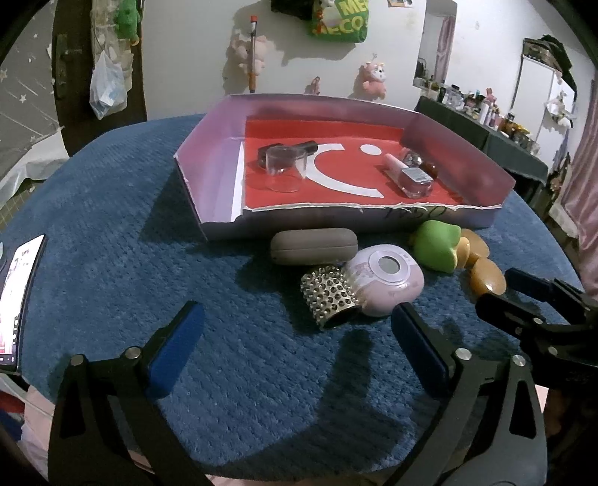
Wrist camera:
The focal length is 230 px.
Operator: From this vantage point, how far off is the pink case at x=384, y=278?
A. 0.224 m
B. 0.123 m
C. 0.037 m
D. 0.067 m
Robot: B.
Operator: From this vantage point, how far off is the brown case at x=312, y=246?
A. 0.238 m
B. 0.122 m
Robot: B.
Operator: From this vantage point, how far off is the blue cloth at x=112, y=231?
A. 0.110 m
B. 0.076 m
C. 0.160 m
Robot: C.
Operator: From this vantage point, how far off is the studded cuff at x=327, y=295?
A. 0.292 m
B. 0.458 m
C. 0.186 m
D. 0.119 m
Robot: D.
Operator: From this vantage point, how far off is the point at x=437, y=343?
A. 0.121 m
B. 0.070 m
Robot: B.
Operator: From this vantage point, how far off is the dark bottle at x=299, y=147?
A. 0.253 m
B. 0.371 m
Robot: A.
